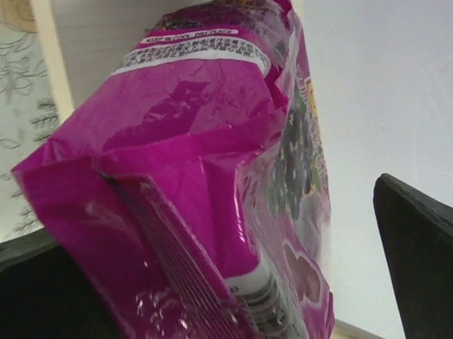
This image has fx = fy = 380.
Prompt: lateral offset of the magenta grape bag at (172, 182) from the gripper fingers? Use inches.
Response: Roughly 0.6 inches to the left.

